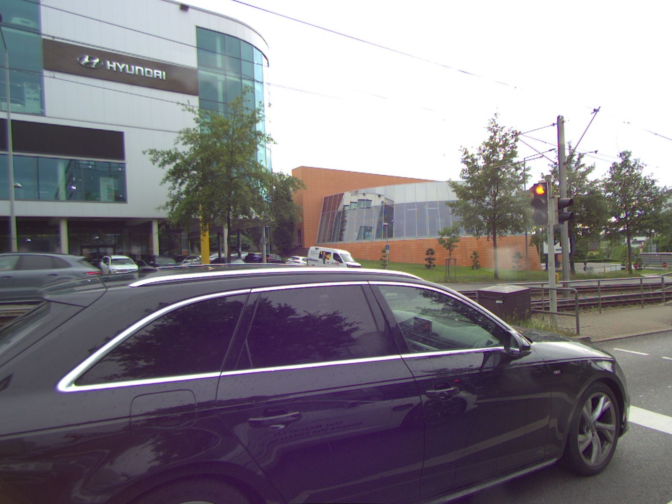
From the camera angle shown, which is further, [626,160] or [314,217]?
[314,217]

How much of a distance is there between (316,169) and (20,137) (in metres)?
41.3

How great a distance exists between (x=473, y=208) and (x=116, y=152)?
28786mm

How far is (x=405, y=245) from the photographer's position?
53510 millimetres

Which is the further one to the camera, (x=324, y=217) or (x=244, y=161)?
(x=324, y=217)

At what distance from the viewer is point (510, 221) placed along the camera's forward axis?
34239mm

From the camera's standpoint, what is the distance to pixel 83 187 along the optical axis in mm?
29892

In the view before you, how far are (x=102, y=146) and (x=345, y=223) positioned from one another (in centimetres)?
3427

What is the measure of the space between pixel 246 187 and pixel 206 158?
3442 millimetres

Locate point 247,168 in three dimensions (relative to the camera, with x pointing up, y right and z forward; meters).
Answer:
(4.66, -5.14, 24.04)

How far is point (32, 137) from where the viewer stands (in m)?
28.2

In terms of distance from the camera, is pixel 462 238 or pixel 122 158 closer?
pixel 122 158

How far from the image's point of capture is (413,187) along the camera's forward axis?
55.1 m

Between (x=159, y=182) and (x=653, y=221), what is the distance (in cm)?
5007

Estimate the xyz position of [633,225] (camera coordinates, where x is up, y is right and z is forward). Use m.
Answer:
(2.83, 33.03, 45.53)

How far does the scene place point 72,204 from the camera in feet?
96.6

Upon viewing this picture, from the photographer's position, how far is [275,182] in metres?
25.0

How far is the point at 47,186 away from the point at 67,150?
2.77m

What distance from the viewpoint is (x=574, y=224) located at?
4155cm

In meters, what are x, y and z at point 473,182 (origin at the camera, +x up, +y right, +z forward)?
(6.29, 12.88, 38.65)

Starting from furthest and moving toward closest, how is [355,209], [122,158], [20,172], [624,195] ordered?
[355,209]
[624,195]
[122,158]
[20,172]

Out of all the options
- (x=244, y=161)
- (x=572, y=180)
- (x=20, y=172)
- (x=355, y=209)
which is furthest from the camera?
(x=355, y=209)

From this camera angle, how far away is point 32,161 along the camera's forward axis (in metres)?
28.2
